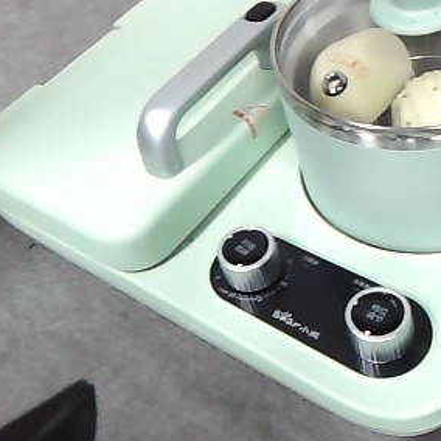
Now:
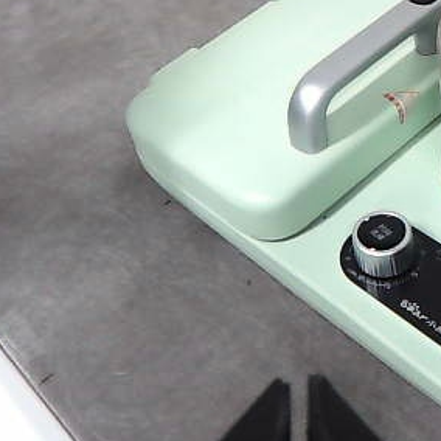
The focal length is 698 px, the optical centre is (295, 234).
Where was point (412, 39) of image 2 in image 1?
[252, 55]
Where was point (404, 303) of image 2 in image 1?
[276, 314]
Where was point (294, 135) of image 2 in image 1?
[147, 162]
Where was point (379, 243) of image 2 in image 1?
[245, 258]
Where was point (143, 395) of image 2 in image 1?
out of view
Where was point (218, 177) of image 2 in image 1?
[75, 214]
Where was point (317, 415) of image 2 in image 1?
on the gripper
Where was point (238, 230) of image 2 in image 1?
[104, 265]
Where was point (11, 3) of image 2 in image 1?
out of view
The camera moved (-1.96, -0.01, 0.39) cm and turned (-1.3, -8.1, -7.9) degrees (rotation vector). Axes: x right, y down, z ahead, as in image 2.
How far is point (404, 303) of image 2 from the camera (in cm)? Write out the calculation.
In image 1: (276, 314)
Lens distortion: small
Without the rotation = (276, 314) rotated by (1.3, 8.1, 7.9) degrees = (365, 302)
Parallax in x = 365 - 404 = -39 px
Pixels from centre = 365 - 295 = 70 px
Depth = (focal length * move right - pixels from centre * move ahead) / parallax = (698 * (-1.96) - 70 * 0.39) / (-39) = (-1368.08 - 27.3) / (-39) = -1395.38 / (-39) = 35.8 cm
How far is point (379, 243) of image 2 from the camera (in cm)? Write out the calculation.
In image 1: (245, 258)
Lens distortion: small
Without the rotation = (245, 258) rotated by (1.3, 8.1, 7.9) degrees = (342, 242)
Parallax in x = 342 - 379 = -37 px
Pixels from centre = 342 - 295 = 47 px
Depth = (focal length * move right - pixels from centre * move ahead) / parallax = (698 * (-1.96) - 47 * 0.39) / (-37) = (-1368.08 - 18.33) / (-37) = -1386.41 / (-37) = 37.5 cm
